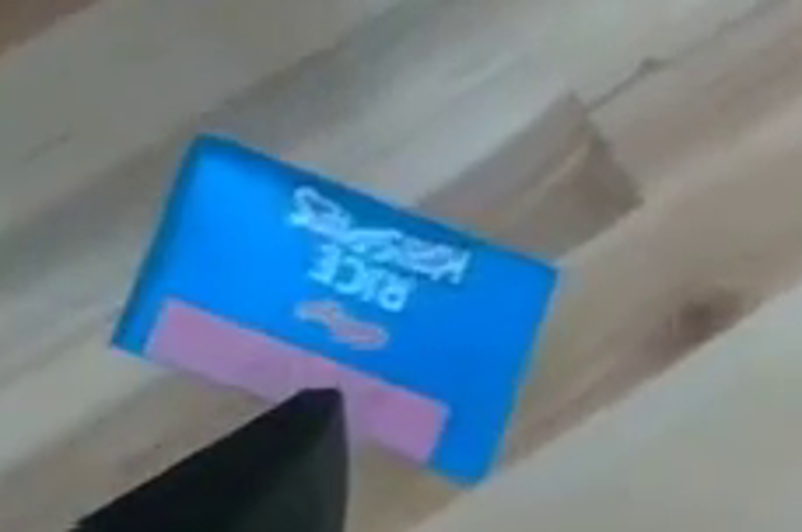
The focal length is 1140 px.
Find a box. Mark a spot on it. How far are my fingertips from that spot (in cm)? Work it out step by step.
Where the fingertips would meet: at (620, 442), depth ≈ 11.0 cm
Box: at (337, 306), depth ≈ 20.8 cm
Forward = object depth − fingertip depth = 20.8 − 11.0 = 9.8 cm
Right of the fingertips ≈ -4.3 cm
Down from the fingertips ≈ -0.8 cm
Total distance = √(forward² + right² + down²) = √(9.8² + (-4.3)² + (-0.8)²) = 10.7 cm
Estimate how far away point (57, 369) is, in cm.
32.5
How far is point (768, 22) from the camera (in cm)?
35.1
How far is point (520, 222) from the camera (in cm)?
34.1
